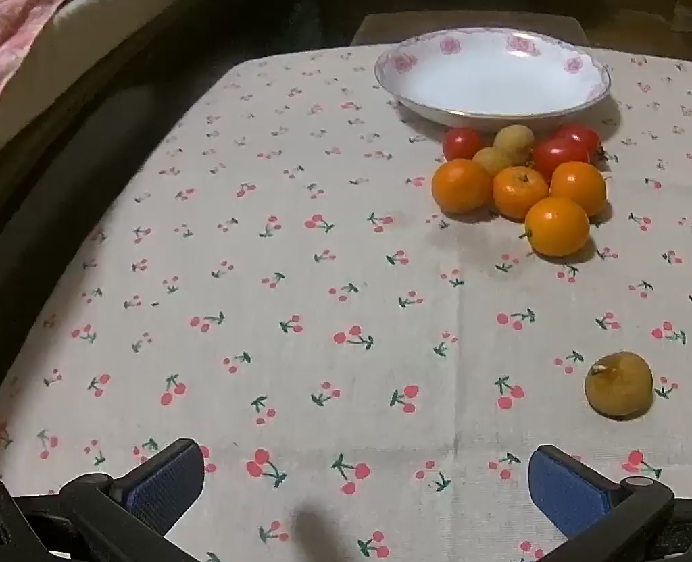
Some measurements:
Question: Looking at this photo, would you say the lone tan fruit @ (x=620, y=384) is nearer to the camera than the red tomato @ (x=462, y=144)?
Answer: yes

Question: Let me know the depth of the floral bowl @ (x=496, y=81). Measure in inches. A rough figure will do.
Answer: 16 inches

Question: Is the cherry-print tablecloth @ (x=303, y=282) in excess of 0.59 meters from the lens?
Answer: no

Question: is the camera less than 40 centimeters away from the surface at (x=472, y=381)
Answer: yes

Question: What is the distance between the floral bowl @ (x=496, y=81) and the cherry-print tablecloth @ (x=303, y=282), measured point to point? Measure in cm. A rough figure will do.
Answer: 26 centimeters

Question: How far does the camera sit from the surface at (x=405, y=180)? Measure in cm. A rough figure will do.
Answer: 32 centimeters

